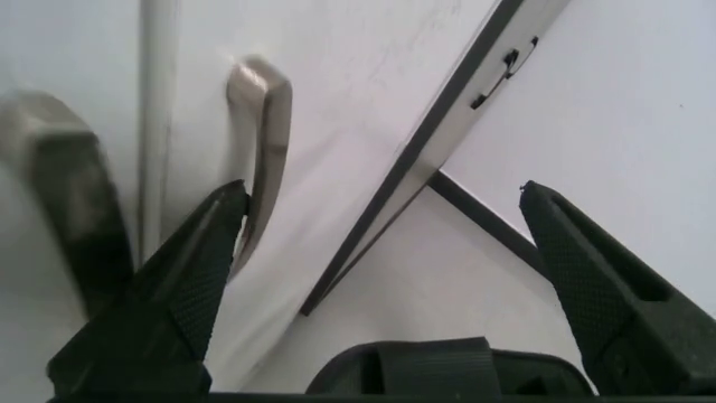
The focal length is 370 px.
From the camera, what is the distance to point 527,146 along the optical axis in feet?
3.95

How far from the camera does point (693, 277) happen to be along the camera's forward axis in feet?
3.82

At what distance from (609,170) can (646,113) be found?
19.1cm

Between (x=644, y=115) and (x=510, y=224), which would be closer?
(x=644, y=115)

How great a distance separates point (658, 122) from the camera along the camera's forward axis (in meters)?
1.01

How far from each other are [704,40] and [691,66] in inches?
2.37

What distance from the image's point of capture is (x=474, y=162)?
1298 millimetres

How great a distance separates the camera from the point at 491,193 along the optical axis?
1.31 m

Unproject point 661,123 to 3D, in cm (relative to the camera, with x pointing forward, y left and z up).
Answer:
(101.1, -85.9, 23.0)

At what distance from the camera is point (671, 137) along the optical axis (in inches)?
40.04

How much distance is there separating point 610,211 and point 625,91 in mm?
392

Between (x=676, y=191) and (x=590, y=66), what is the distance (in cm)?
46.7

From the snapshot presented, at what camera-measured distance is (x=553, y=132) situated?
114.8 cm

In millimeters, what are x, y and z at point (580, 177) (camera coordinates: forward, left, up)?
(1177, -729, 92)

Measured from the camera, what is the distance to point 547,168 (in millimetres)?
1212

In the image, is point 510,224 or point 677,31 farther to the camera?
point 510,224
